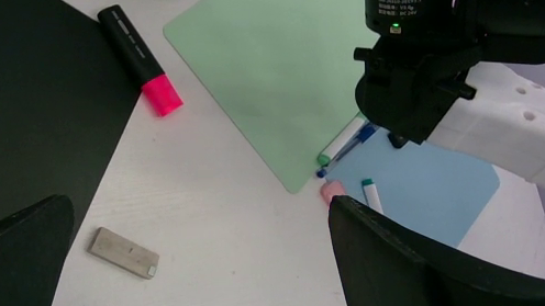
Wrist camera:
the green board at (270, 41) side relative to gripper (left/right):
right
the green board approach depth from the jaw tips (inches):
12.5
